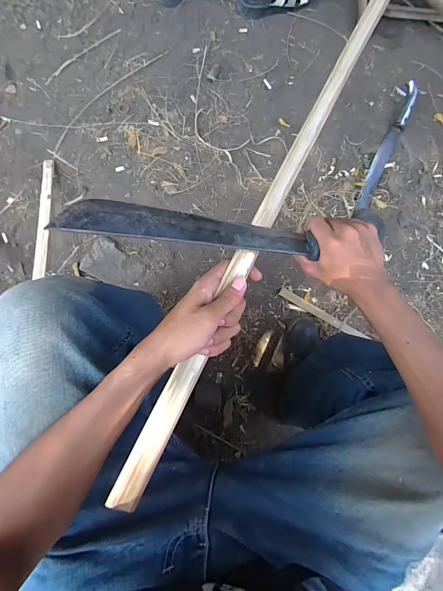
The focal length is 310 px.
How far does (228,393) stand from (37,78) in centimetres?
105.3

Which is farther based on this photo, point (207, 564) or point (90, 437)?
point (207, 564)

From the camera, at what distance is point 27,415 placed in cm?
36.5

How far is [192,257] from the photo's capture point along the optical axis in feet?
2.837

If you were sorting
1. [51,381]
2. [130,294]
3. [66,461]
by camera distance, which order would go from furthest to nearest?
[130,294] → [51,381] → [66,461]

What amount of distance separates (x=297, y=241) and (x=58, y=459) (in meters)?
0.335

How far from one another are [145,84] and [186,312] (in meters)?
0.851

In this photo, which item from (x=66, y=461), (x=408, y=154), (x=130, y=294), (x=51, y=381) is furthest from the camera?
(x=408, y=154)

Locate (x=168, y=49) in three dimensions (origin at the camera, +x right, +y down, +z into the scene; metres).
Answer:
(-0.156, -0.741, 0.863)

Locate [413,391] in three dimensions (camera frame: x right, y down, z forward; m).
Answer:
(0.226, 0.109, 0.354)

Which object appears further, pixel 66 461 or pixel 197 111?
pixel 197 111

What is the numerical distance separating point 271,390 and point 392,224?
587 millimetres

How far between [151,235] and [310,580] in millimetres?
431

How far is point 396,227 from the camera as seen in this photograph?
848 mm

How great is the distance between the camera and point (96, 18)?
88.7cm

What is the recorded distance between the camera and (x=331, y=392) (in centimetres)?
58.8

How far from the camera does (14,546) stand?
1.033 ft

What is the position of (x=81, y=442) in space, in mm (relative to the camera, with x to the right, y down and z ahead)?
(-135, 140, 335)

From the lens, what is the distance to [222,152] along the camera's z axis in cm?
86.3

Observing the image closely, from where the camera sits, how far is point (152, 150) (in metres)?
0.874

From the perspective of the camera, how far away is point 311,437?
17.00 inches

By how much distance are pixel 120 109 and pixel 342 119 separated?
2.145 feet

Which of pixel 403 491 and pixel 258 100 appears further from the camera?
pixel 258 100
